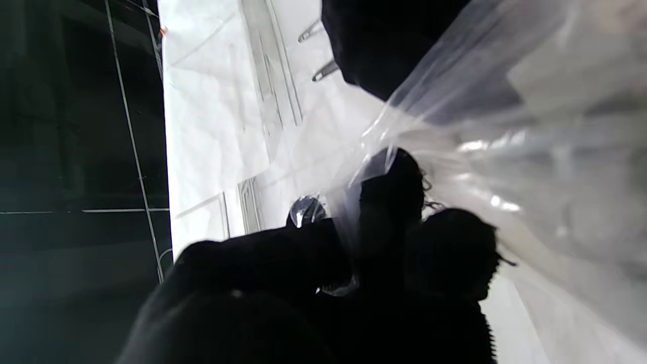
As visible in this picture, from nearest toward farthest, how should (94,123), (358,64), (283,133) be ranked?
(358,64), (283,133), (94,123)

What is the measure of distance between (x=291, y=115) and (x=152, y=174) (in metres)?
1.770

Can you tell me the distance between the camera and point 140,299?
1716mm

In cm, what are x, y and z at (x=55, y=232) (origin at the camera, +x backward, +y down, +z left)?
(-146.6, 23.6, 144.3)

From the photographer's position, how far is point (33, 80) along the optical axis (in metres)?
1.568

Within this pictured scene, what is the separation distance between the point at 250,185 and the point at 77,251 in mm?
1563

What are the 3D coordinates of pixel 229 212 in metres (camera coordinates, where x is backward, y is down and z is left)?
(-0.620, 0.053, 0.209)

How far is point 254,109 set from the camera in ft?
2.092

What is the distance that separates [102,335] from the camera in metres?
1.526

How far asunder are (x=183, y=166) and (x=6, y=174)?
1.422 m

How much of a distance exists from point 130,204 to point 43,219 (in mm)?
423

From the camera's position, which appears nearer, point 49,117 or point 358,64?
point 358,64

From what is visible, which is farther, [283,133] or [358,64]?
[283,133]

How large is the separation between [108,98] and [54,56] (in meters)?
0.343

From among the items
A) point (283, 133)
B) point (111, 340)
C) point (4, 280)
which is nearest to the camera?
point (283, 133)

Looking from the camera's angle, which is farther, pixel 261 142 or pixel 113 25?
pixel 113 25

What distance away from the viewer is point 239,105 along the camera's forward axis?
65.8 centimetres

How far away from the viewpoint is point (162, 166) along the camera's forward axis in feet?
6.595

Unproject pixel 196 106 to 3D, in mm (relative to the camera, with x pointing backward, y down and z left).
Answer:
(-726, -217, 334)

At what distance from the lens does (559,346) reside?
345 millimetres

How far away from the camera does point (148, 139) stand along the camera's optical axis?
1997 millimetres

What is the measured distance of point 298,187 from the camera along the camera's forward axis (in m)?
0.554

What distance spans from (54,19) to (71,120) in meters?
0.687
